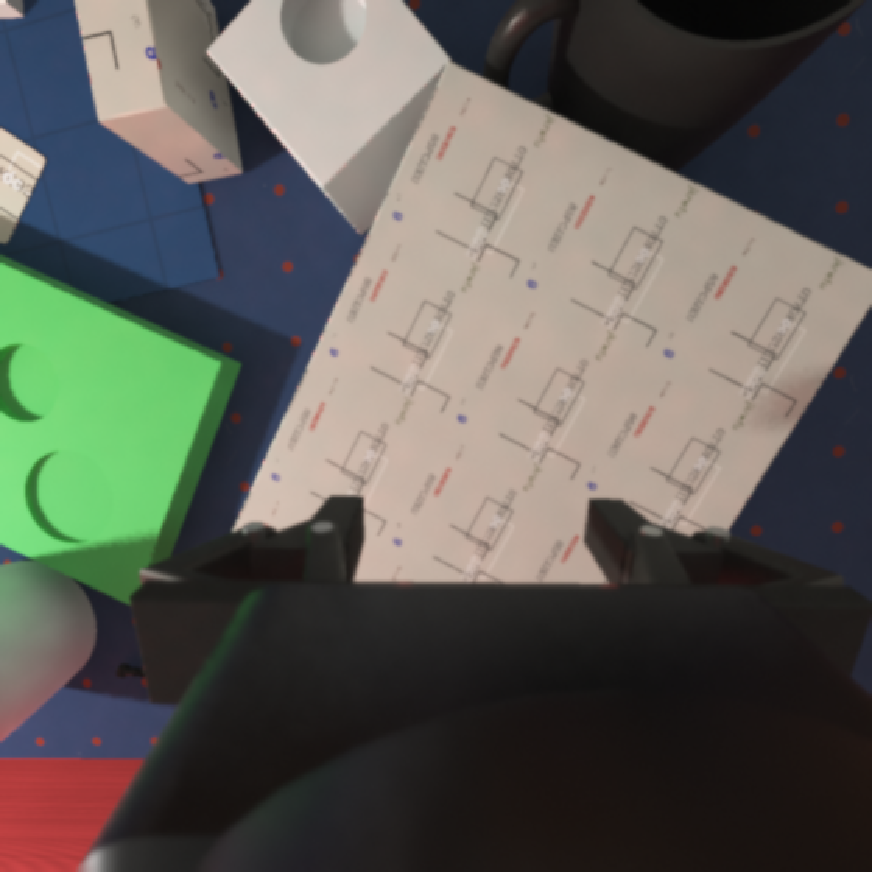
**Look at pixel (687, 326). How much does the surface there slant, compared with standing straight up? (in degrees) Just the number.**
90

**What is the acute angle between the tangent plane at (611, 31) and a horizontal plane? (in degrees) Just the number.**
90

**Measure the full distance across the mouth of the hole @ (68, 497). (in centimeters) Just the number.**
5

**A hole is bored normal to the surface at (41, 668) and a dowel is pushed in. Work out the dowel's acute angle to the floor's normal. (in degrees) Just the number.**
84

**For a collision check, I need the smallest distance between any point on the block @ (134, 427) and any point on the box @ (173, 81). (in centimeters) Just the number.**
8

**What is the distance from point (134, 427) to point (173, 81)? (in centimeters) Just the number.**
16

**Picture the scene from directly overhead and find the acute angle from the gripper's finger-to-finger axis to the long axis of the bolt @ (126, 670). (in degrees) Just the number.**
1

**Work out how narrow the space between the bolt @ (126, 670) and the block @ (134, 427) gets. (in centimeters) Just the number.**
5

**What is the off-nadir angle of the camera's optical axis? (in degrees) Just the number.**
8

